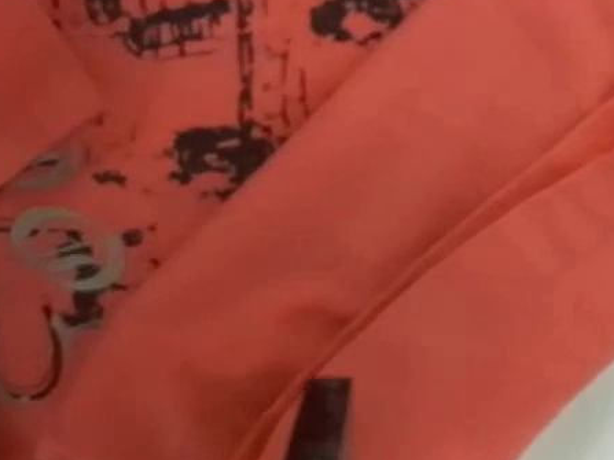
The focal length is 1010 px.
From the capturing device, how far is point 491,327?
0.24 m

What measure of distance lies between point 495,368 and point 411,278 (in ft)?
0.11

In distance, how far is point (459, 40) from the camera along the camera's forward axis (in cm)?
21.5

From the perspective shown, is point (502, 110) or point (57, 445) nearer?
point (502, 110)

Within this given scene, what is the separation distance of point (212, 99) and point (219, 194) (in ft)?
0.07

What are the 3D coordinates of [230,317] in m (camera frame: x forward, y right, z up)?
(0.241, -0.018, -0.021)

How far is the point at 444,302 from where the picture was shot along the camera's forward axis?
23.5 cm

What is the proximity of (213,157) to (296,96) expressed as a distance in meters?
0.02

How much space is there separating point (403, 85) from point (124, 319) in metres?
0.08

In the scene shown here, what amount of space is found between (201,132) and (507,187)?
0.227 ft

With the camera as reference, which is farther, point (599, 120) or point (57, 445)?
point (57, 445)

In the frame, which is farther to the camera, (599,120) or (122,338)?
(122,338)

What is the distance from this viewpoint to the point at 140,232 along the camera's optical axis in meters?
0.24

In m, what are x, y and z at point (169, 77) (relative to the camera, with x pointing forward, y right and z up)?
(0.227, -0.029, 0.033)

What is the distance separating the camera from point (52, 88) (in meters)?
0.22

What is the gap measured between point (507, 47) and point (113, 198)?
0.10 meters

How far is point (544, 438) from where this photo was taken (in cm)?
24.9

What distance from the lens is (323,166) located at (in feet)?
0.75

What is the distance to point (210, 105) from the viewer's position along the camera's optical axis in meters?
0.23

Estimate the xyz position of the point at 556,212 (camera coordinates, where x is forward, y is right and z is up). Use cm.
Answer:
(22.3, 5.6, 0.4)

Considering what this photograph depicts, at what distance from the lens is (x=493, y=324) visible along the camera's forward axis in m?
0.24
